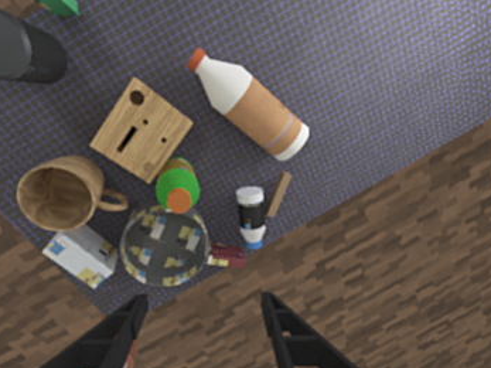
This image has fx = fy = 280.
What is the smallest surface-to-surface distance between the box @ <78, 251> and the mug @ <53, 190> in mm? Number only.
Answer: 19
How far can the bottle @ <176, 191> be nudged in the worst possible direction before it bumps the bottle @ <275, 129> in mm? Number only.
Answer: 94
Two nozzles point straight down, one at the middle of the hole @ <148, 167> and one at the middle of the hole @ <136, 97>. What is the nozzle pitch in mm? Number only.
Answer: 94
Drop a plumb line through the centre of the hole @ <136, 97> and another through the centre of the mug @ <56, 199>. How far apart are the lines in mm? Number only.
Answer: 166
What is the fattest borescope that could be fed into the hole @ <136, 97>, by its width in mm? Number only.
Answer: 20
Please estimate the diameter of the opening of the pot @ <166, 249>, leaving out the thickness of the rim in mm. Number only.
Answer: 138
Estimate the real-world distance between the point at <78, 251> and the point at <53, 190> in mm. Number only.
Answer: 106
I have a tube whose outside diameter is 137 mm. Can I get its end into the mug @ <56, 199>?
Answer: Nope.
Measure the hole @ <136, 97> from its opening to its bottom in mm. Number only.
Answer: 32
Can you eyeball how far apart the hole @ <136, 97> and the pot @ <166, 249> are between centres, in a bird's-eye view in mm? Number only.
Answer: 235
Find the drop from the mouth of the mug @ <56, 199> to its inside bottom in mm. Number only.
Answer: 90
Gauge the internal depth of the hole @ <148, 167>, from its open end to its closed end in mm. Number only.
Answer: 6
